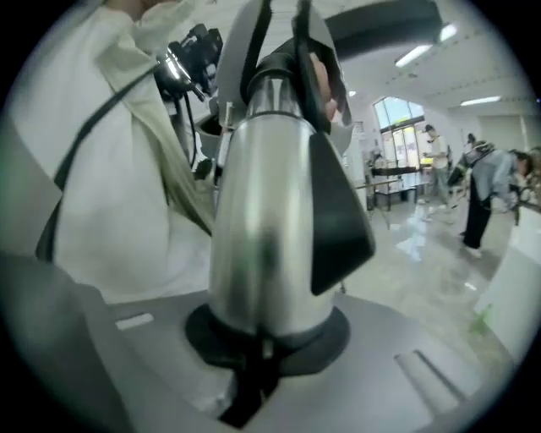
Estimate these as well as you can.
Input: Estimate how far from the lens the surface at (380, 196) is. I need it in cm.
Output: ~230.0 centimeters.
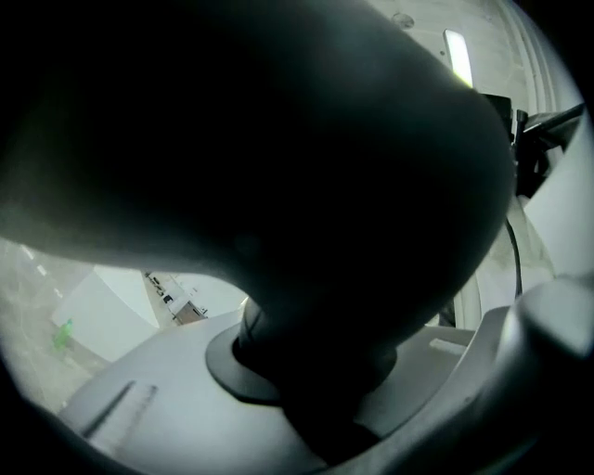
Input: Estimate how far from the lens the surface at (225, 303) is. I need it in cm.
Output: ~373.2 centimeters.
